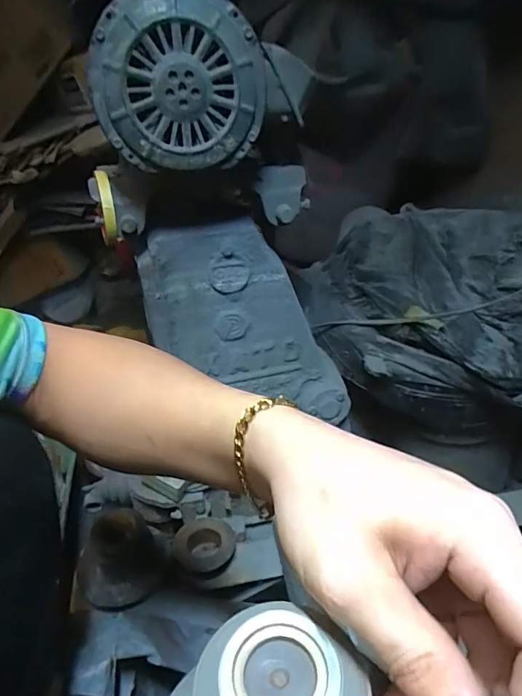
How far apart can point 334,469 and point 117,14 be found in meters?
0.456

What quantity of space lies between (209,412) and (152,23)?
1.280ft

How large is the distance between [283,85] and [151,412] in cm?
42.9

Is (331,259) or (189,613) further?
(331,259)

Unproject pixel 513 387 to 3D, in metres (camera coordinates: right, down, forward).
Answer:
(0.363, 0.058, 0.672)

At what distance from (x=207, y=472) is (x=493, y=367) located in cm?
58.5

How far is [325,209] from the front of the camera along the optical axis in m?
1.157

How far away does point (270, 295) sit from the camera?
644mm

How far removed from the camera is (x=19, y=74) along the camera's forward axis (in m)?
0.865

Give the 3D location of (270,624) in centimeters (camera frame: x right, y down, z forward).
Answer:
(0.4, 10.2, 16.9)

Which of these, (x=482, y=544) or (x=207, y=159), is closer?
(x=482, y=544)

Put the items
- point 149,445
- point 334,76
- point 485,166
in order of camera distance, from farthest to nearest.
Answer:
point 485,166 → point 334,76 → point 149,445

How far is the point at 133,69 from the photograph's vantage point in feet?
1.458

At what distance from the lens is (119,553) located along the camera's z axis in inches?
22.79

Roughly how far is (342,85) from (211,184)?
0.489 m

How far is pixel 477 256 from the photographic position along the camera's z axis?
2.815 feet

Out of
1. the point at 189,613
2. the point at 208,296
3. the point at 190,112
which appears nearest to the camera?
the point at 190,112

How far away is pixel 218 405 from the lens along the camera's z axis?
22.9 cm

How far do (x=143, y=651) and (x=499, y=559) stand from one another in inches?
22.08

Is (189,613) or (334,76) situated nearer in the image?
(189,613)

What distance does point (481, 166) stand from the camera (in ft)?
3.649

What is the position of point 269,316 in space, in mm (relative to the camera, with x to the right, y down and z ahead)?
(11, -42, 657)

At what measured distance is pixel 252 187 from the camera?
0.575m
